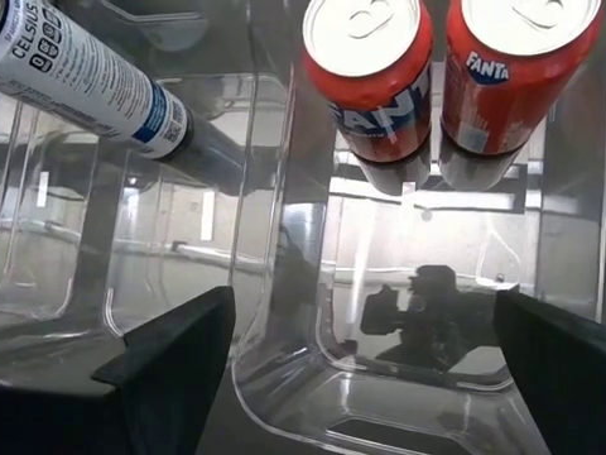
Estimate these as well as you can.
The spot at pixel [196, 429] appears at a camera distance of 85 mm.
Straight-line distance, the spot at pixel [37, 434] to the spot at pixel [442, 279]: 267 mm.
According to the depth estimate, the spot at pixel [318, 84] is 203 mm from the camera.
